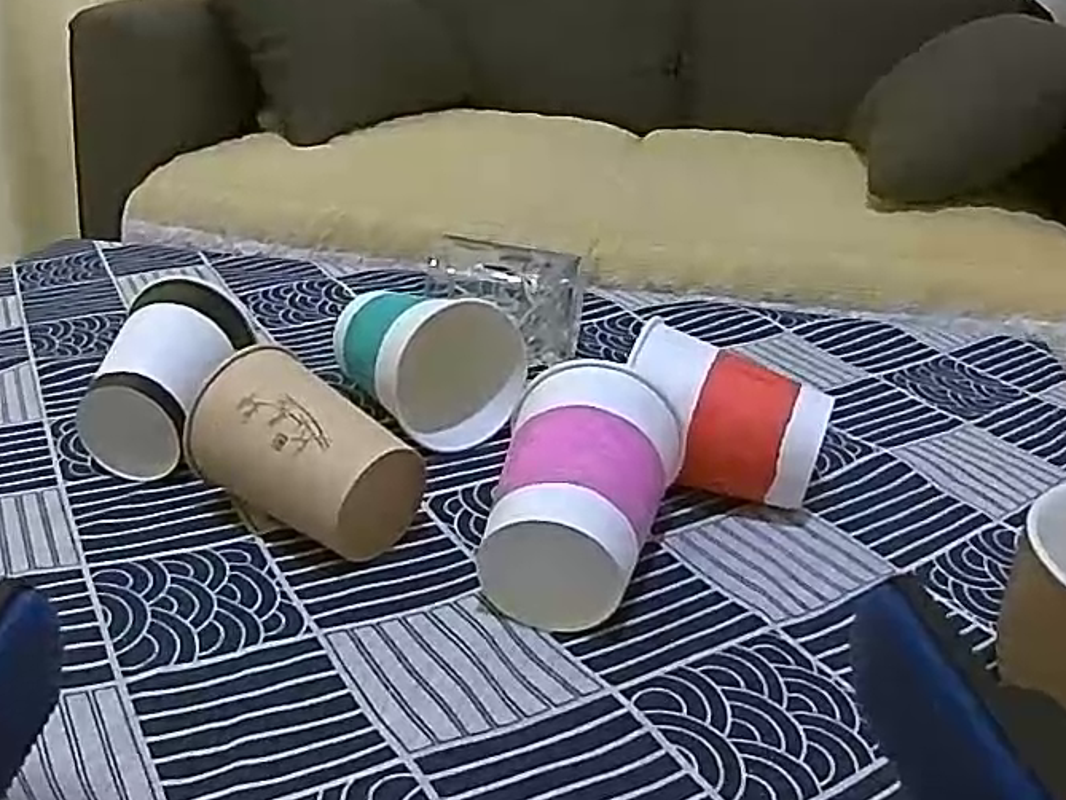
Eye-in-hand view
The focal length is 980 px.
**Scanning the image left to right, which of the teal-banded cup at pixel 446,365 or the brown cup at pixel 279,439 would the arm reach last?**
The teal-banded cup

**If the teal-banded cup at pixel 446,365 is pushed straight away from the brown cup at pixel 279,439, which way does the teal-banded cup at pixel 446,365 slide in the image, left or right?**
Right

